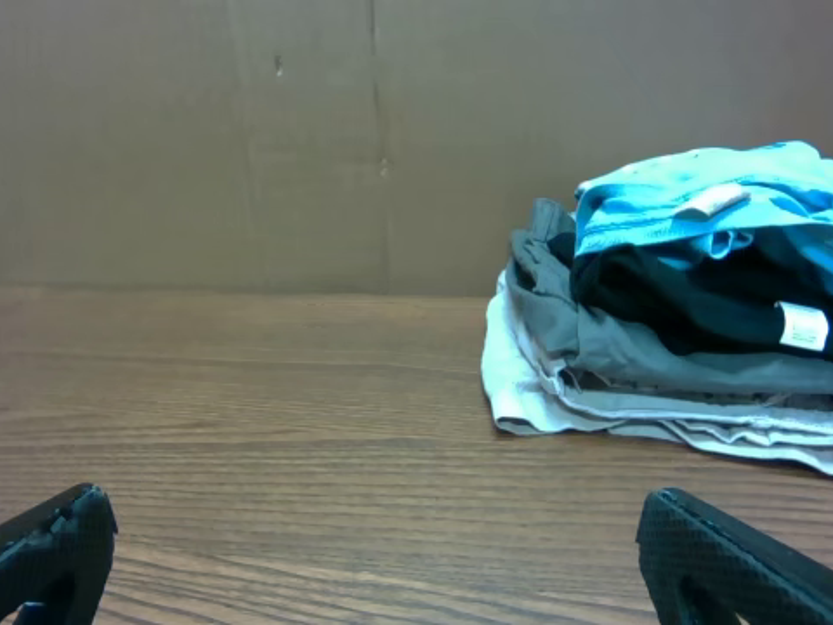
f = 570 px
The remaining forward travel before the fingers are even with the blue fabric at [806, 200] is 29 cm.
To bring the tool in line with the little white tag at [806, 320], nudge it right.
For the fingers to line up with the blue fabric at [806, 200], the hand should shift 28 cm right.
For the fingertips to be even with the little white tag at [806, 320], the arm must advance 26 cm.
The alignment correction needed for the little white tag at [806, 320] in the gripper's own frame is 28 cm right and 9 cm down.
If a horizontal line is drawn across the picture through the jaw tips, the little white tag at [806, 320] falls above it.
